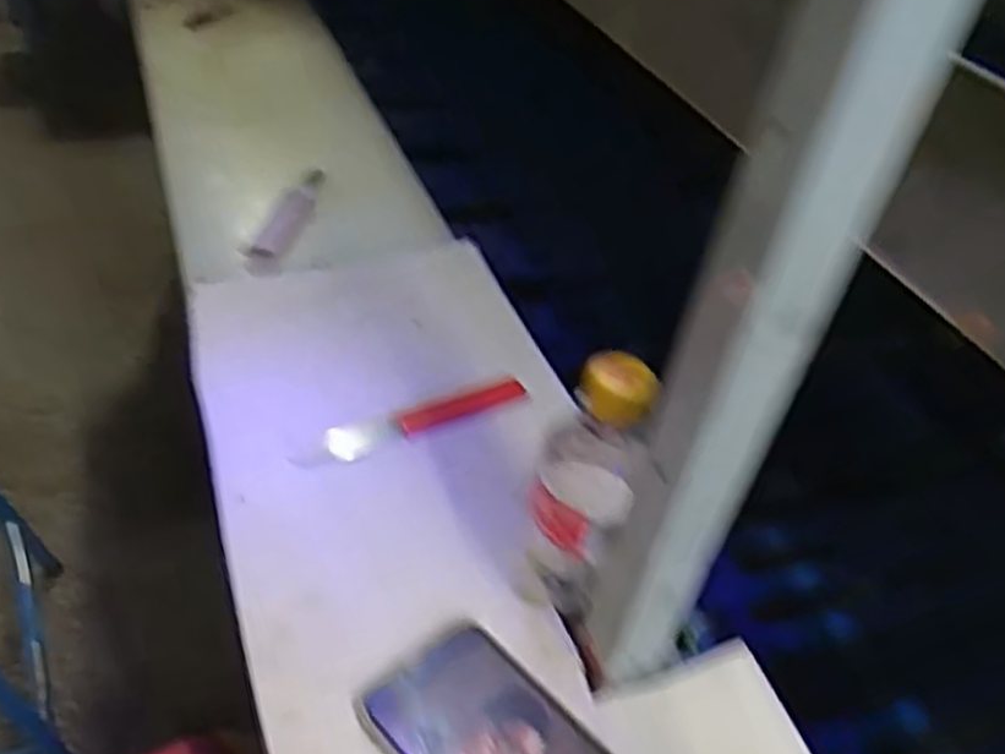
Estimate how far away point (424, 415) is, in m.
0.595
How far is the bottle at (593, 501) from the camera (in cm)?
44.4
